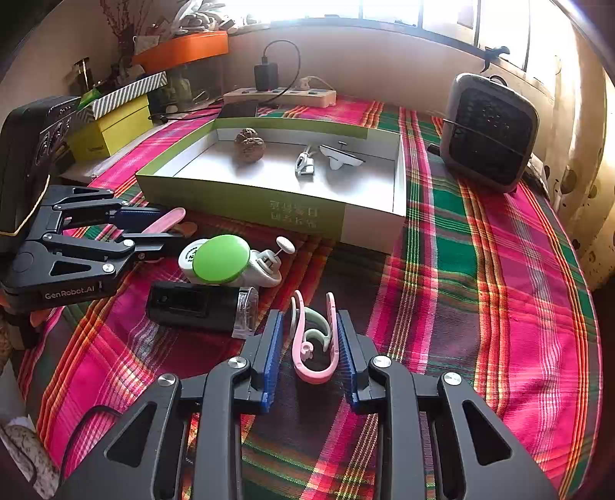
Who's closer to the camera, the dark fan heater at 488,135 or the charger at 266,76? Answer in a sentence. Answer: Checking the dark fan heater at 488,135 against the charger at 266,76, the one with less depth is the dark fan heater.
I want to know how far the dark fan heater at 488,135 is from the charger at 266,76. Report lengths in inches. Answer in a sentence. Answer: From the dark fan heater at 488,135 to the charger at 266,76 it is 17.2 inches.
Give me the depth of the spot at pixel 151,190. Report lengths in inches. Answer in a sentence. Answer: The camera sees the spot at pixel 151,190 at a depth of 7.4 inches.
Please compare the spot at pixel 441,373 and the spot at pixel 139,181 and say which is nearer to the camera. Answer in a sentence. Answer: Of the spot at pixel 441,373 and the spot at pixel 139,181, the shallower in depth is the spot at pixel 441,373.
